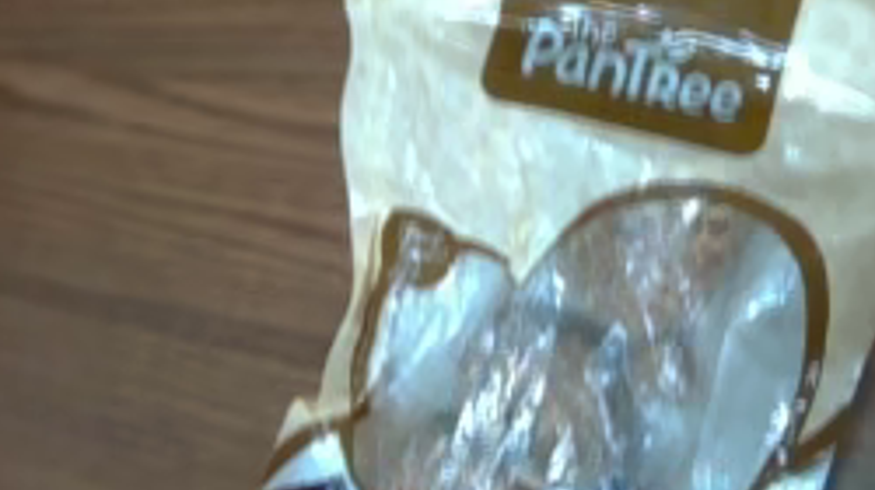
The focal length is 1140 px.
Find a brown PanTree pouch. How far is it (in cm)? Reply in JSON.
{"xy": [663, 75], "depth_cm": 27.1}
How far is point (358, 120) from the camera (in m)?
0.303
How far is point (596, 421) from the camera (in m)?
0.293
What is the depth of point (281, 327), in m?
0.354
